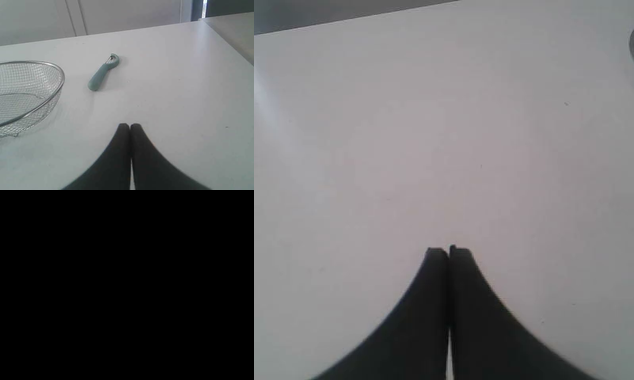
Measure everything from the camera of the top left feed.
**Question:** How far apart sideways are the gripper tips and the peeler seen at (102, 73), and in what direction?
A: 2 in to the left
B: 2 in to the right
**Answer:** A

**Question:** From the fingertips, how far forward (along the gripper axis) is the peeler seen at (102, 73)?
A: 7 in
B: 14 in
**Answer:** B

